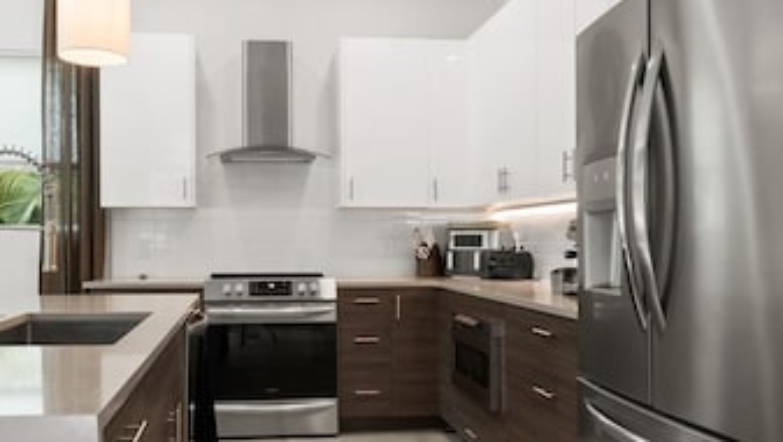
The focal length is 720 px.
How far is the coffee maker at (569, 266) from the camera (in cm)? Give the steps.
Endpoints: (571, 220), (570, 295)
Physical size ≈ 34.4 cm
Size in pixels = √((571 − 570)² + (295 − 220)²) = 75 px
Distance from the camera = focal length × physical size / size in pixels = 720 × 34.4 / 75 = 330.2 cm
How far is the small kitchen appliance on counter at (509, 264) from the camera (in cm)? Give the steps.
Endpoints: (479, 264), (534, 264)
Physical size ≈ 32.7 cm
Size in pixels = 534 − 479 = 55 px
Distance from the camera = focal length × physical size / size in pixels = 720 × 32.7 / 55 = 428.1 cm
